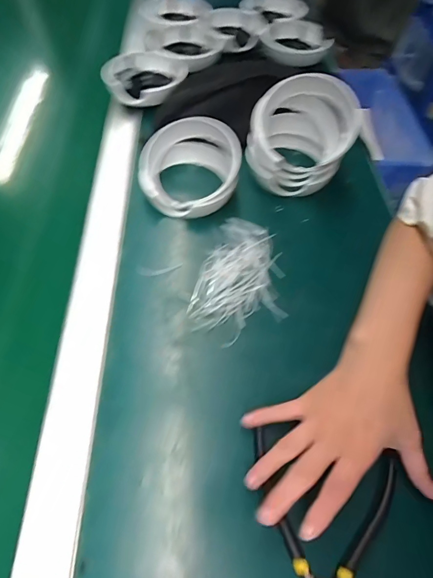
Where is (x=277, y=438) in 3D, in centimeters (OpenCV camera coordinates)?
(5.2, 12.7, 30.1)

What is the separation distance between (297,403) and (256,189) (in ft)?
0.93

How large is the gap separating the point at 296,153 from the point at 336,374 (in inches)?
14.10

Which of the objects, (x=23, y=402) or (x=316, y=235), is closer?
(x=316, y=235)

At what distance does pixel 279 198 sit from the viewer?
467 mm

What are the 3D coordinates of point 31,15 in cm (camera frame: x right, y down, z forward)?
(-71.3, -105.3, 136.5)

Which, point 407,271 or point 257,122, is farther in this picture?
point 257,122

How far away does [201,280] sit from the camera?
39.3 cm

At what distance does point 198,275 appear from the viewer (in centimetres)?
39.8

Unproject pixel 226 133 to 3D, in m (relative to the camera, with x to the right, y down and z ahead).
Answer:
(0.013, -0.194, 0.443)

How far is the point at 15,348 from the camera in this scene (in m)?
0.94

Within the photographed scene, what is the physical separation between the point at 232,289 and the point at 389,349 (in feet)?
0.54

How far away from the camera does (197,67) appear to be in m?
0.57

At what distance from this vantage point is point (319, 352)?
34.4cm

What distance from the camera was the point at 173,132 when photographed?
0.46 meters

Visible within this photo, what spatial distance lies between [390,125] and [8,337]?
121.5 centimetres

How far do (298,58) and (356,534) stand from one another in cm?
66.8

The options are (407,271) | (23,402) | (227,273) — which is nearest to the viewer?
(407,271)

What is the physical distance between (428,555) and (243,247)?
1.067ft

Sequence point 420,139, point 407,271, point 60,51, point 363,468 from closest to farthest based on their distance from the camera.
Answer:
1. point 363,468
2. point 407,271
3. point 420,139
4. point 60,51

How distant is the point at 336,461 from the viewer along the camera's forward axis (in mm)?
263

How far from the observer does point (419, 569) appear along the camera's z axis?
0.937 feet

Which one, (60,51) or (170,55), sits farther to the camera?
(60,51)
